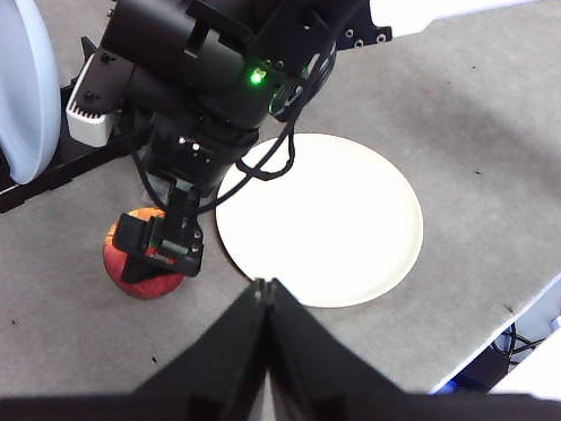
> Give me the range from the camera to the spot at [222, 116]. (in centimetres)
About 31.2cm from the camera.
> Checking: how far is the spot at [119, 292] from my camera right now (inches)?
Looks like 18.1in.
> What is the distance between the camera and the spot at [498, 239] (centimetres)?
Close to 53.2cm.
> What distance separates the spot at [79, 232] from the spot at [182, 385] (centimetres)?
That's roughly 44.7cm.
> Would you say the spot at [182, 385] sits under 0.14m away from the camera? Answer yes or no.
yes
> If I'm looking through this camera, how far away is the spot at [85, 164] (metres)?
Estimated at 0.527m.
